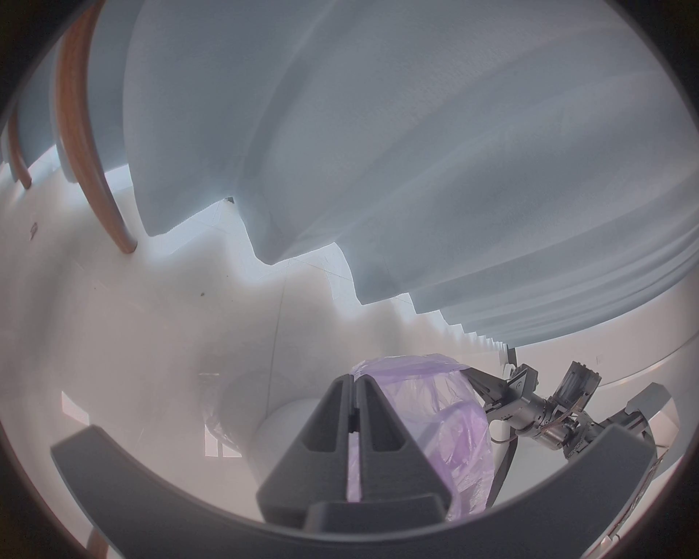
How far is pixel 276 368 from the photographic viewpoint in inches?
10.39

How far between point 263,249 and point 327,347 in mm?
202

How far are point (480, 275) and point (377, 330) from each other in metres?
0.265

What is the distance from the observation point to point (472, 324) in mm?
643

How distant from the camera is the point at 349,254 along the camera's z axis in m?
0.364

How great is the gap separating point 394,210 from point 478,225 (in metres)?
0.124

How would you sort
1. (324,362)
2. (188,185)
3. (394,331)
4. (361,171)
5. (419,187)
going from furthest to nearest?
(394,331) > (324,362) > (419,187) > (188,185) > (361,171)

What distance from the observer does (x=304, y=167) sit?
150mm

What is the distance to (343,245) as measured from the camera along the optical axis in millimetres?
364

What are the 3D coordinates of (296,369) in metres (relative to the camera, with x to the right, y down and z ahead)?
(-0.086, 0.145, 0.284)

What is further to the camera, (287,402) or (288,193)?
(287,402)

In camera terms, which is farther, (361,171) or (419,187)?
(419,187)

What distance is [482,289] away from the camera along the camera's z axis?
1.210ft

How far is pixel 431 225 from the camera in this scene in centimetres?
24.7

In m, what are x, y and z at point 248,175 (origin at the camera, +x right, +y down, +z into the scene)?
(-0.132, -0.137, 0.207)

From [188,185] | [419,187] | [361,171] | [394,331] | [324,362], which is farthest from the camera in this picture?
[394,331]

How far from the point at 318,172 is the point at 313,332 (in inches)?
10.20

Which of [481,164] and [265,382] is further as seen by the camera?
[265,382]

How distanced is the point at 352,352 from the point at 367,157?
13.28 inches

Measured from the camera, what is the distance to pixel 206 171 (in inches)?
6.53

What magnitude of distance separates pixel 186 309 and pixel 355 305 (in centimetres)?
31.0

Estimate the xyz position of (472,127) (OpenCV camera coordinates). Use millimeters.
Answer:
(108, -135, 119)

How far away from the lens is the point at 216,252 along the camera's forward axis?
0.842ft
